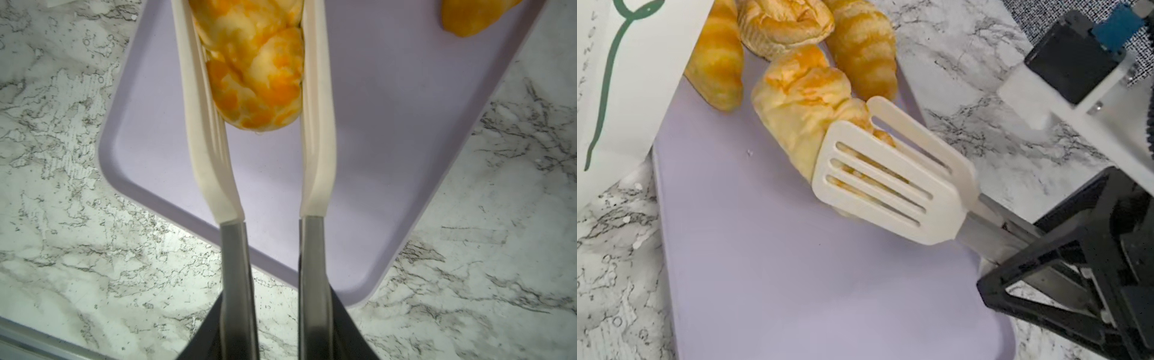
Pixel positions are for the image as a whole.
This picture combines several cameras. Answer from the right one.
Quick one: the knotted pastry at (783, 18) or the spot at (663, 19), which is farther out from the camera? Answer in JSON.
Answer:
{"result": "knotted pastry at (783, 18)"}
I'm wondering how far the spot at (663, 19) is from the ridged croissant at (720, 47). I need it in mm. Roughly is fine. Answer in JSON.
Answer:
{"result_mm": 155}
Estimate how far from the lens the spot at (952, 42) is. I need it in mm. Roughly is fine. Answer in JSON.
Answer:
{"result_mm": 634}
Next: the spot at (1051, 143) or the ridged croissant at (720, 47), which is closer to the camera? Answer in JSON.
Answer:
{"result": "ridged croissant at (720, 47)"}
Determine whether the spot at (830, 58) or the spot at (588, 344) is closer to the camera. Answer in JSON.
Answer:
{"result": "spot at (588, 344)"}
